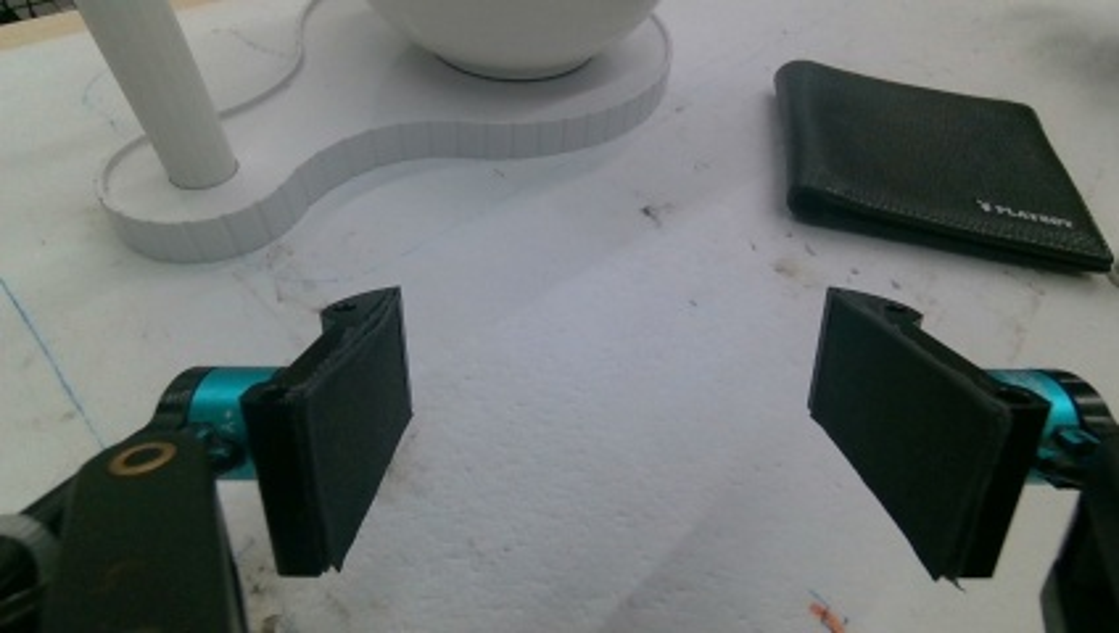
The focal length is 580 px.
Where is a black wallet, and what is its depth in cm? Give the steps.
Location: (927, 164)
Opposite edges: (784, 137), (1075, 191)
Span in the image = sqrt((1075 - 784)^2 + (191 - 137)^2) = 296 px
Real span: about 11.1 cm
Distance from the camera = focal length * real span / span in the image = 580 * 11.1 / 296 = 21.8 cm
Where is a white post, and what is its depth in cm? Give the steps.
Location: (141, 54)
Opposite edges: (131, 101), (197, 68)
Span in the image = sqrt((197 - 131)^2 + (101 - 68)^2) = 74 px
Real span: about 2.0 cm
Distance from the camera = focal length * real span / span in the image = 580 * 2.0 / 74 = 15.7 cm
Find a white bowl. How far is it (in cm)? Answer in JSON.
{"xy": [502, 38], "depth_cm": 19.8}
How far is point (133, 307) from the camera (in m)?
0.162
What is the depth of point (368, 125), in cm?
20.6
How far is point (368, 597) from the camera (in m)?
0.120
